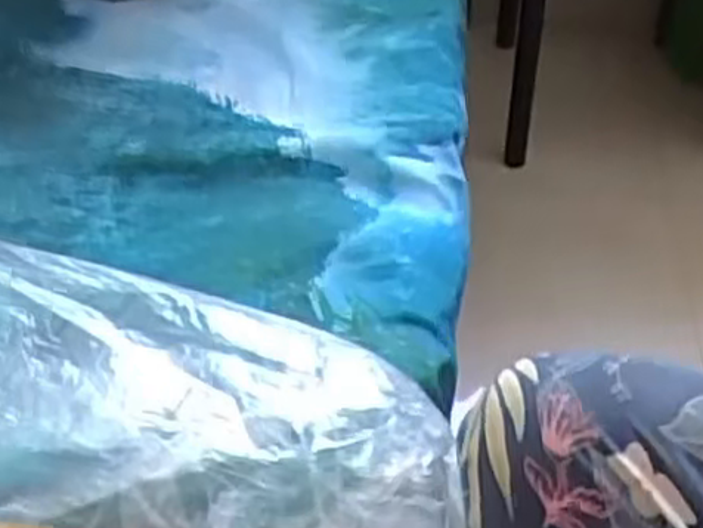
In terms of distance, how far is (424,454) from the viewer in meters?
0.606

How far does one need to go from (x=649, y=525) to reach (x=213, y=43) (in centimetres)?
62.5

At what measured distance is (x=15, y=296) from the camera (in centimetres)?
67.9

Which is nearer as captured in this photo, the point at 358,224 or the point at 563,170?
the point at 358,224

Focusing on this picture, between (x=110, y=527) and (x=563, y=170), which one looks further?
(x=563, y=170)

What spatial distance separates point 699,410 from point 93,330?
1.219 ft

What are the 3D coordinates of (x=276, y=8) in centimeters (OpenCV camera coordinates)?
(-7.2, -25.0, 102.5)

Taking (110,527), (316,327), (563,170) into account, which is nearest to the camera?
(110,527)

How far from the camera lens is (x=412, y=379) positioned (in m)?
0.658

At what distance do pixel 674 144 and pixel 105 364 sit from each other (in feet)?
3.753

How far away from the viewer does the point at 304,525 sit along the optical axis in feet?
1.881

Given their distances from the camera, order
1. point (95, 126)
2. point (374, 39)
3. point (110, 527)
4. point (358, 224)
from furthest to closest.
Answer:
point (374, 39) → point (95, 126) → point (358, 224) → point (110, 527)

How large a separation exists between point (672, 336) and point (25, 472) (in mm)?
1021

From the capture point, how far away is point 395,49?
37.84 inches

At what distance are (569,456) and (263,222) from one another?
355mm

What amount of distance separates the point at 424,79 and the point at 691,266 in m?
0.713

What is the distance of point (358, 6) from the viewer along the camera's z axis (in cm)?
104.3

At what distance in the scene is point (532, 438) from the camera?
20.56 inches

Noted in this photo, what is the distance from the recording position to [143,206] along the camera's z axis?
0.793 m

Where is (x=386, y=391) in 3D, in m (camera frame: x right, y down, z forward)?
(0.022, 0.077, 0.631)

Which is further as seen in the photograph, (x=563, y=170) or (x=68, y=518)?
(x=563, y=170)

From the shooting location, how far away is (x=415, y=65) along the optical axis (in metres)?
0.948

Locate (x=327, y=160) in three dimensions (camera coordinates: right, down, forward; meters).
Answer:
(-0.018, -0.081, 0.822)
